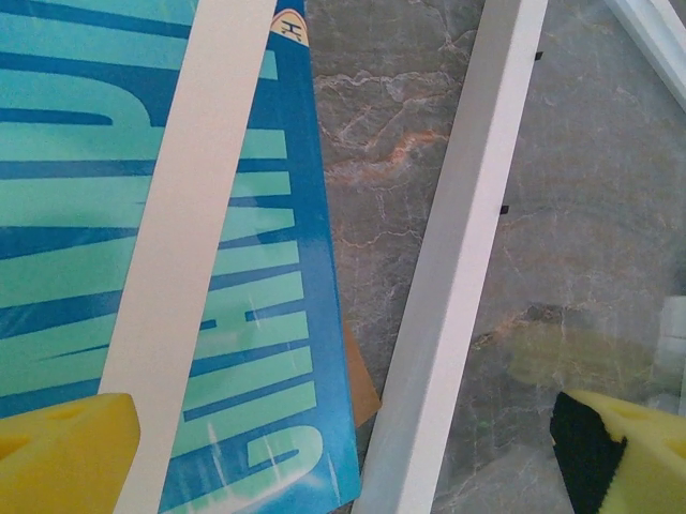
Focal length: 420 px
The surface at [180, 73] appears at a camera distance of 13.6cm.
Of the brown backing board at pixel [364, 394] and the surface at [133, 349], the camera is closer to the surface at [133, 349].
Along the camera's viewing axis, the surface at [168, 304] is 13.4cm out.
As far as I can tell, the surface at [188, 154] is 13.7cm from the camera.
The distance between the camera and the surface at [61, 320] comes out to 11.9cm.
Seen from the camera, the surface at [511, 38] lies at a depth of 19.8cm.
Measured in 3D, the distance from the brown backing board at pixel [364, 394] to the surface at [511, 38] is 17.8cm.
